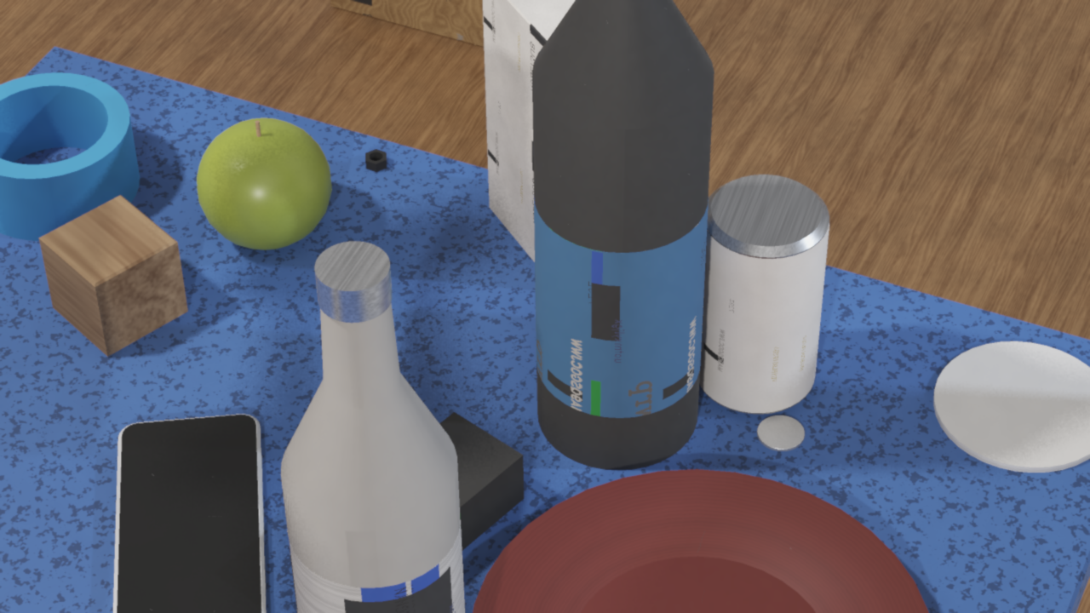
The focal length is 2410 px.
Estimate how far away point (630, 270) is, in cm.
119.1
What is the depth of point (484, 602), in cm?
119.9
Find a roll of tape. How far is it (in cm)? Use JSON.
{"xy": [62, 124], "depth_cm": 148.3}
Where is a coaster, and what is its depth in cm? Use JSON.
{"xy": [1017, 406], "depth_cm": 131.6}
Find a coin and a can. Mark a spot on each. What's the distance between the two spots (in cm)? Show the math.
Coin: at (781, 433), depth ≈ 130.5 cm
Can: at (762, 293), depth ≈ 125.3 cm
Offset across the image ≈ 7.7 cm
Depth offset = 130.5 - 125.3 = 5.2 cm
Straight-line distance = sqrt(offset across the image^2 + depth offset^2) = sqrt(7.7^2 + 5.2^2) = 9.3 cm
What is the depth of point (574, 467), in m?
1.290
